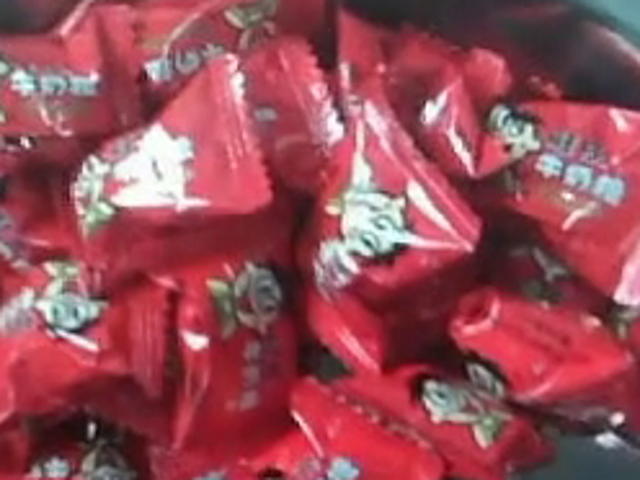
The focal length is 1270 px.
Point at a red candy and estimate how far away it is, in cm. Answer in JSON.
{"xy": [602, 174], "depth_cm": 20.4}
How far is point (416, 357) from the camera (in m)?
0.21
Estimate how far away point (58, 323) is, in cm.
21.6
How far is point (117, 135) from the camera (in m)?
0.22
